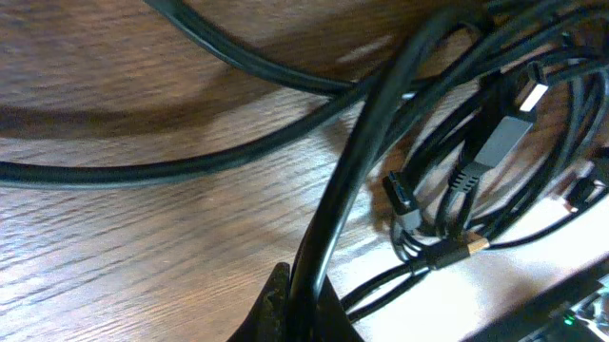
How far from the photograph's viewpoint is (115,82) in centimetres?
7.5

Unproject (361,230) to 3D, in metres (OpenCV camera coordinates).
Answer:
(0.027, 0.029, 0.151)

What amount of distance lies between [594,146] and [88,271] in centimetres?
29.8

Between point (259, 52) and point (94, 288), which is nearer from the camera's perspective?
point (259, 52)

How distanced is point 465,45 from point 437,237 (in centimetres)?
10.7

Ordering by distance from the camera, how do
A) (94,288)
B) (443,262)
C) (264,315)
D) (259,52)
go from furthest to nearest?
(443,262)
(94,288)
(259,52)
(264,315)

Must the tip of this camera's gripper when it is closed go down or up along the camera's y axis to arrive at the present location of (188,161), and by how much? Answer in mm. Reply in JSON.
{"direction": "up", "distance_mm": 37}

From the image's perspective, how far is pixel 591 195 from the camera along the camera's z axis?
248 mm

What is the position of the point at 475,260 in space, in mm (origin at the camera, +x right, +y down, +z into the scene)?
(134, 71, 242)

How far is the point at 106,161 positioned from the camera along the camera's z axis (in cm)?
8.4

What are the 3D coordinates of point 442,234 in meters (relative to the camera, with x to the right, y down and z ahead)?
(0.076, 0.035, 0.171)

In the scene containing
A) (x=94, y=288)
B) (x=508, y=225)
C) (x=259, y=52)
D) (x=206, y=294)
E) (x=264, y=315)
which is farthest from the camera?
(x=508, y=225)

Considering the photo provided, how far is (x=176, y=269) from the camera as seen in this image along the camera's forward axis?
115mm

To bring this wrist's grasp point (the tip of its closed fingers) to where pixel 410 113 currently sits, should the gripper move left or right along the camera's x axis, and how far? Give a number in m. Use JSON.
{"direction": "right", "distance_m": 0.037}

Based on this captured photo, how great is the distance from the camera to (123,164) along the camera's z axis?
8.6cm

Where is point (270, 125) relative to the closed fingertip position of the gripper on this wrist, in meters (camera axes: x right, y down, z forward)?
(-0.010, -0.048, 0.004)

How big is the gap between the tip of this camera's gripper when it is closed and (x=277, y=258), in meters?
0.043

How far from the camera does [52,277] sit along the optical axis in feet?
0.314

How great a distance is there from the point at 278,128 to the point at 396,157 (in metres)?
0.058

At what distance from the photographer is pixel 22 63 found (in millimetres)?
66

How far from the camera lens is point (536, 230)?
10.21 inches

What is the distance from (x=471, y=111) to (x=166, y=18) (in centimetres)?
11.3

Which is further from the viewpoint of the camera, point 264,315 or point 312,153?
point 312,153

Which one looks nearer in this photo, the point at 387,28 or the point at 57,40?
the point at 57,40

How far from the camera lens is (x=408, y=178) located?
13.7 centimetres

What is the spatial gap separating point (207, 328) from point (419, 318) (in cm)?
18.8

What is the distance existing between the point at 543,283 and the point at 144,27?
49.9cm
